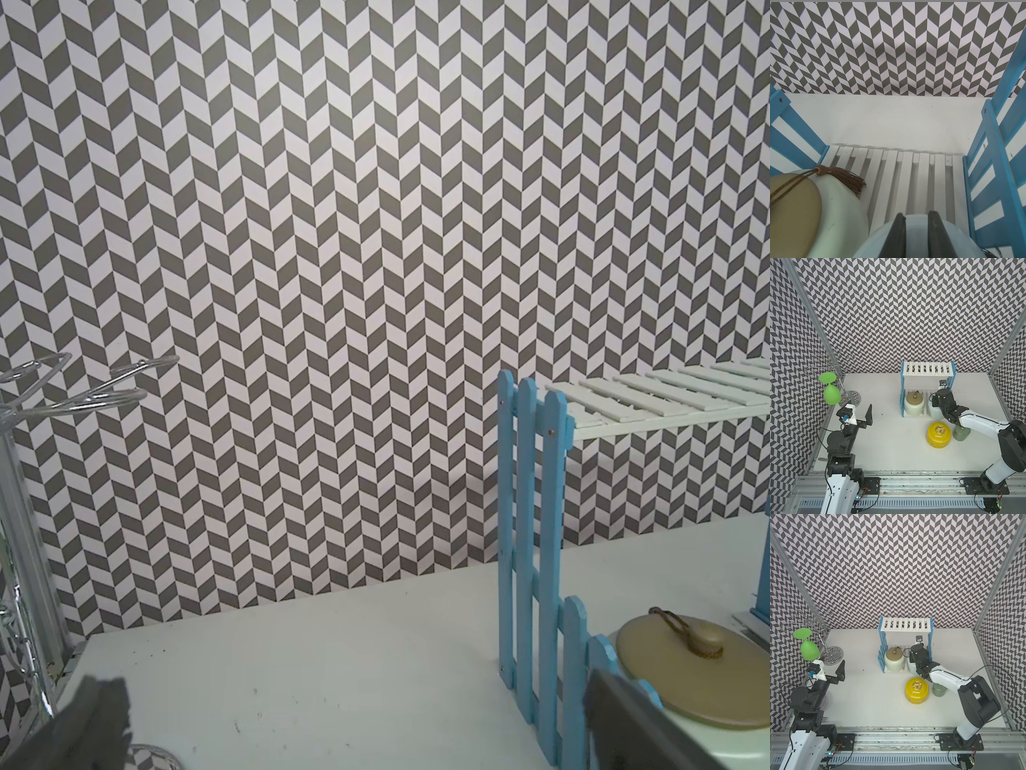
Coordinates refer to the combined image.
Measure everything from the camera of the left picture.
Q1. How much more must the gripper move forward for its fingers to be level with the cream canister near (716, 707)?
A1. about 12.6 cm

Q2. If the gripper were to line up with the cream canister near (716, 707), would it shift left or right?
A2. right

